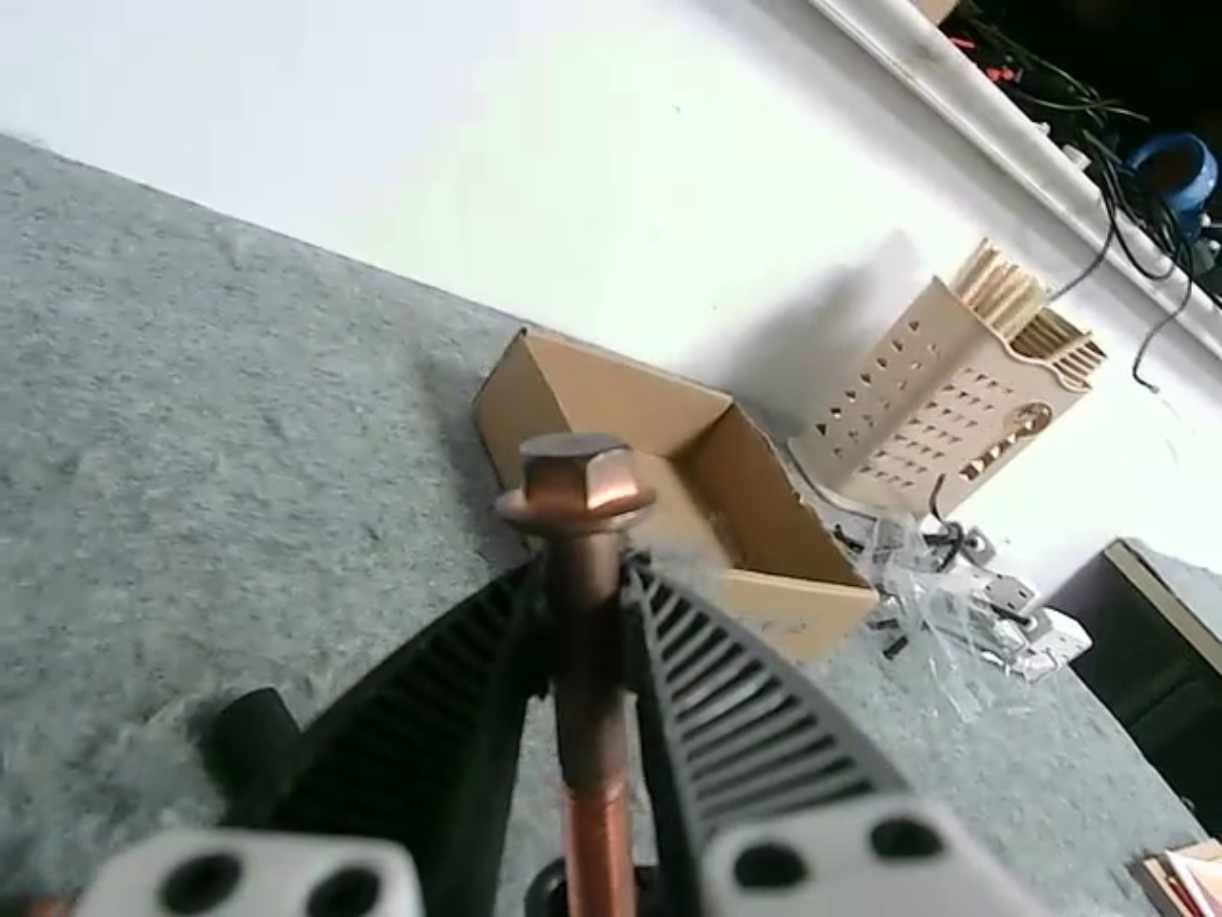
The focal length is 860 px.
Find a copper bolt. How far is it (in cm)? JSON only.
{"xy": [583, 495], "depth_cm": 11.9}
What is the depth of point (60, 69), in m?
0.364
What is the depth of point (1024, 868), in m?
0.387
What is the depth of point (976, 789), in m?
0.416
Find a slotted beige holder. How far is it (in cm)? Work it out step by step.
Pixel: (978, 367)
Edges: (852, 500), (1043, 302)
Apparent size = √((1043 - 852)² + (500 - 302)²) = 275 px
Physical size ≈ 20.9 cm
Depth = focal length × physical size / apparent size = 860 × 20.9 / 275 = 65.4 cm
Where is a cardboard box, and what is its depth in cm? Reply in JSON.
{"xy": [732, 511], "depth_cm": 48.5}
